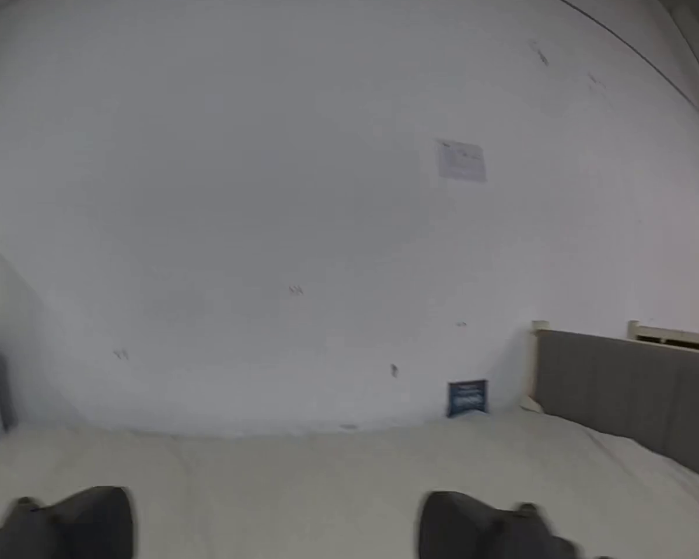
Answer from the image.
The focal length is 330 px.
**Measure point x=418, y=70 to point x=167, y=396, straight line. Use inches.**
~64.9 inches

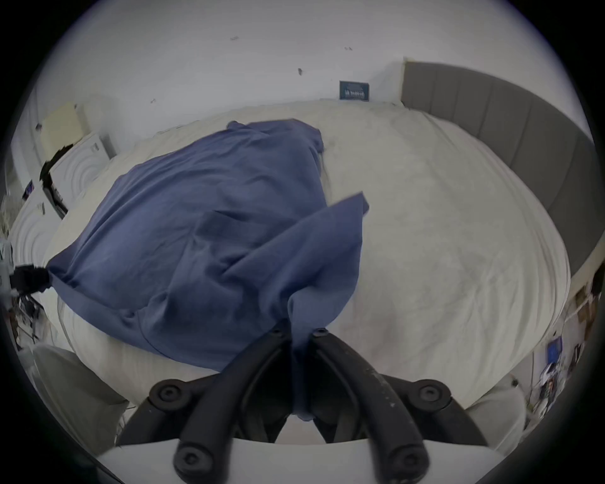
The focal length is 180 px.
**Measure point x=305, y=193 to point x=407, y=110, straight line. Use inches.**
~31.3 inches

